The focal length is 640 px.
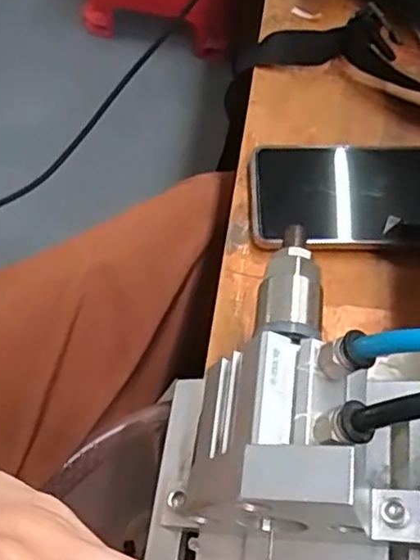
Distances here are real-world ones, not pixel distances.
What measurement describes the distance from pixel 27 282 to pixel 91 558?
27.2cm

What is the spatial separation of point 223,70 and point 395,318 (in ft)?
4.59

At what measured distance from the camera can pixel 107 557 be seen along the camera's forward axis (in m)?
0.22

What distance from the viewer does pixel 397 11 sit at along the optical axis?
0.49 meters

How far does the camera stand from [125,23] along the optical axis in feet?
5.47

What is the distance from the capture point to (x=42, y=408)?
0.45 metres

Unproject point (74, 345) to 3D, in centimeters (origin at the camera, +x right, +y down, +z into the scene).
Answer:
(-9.7, 4.8, 45.4)

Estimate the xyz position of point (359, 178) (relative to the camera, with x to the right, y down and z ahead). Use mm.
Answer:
(94, -62, 405)

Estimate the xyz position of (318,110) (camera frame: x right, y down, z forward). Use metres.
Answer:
(0.075, -0.115, 0.452)

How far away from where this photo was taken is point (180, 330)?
51.5 centimetres

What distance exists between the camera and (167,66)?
5.619ft

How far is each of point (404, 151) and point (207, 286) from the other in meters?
0.18

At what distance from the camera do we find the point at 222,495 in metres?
0.22

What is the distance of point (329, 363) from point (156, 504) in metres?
0.11

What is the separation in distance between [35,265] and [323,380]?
28.1cm

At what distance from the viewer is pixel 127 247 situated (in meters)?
0.45

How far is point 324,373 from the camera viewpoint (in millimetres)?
236
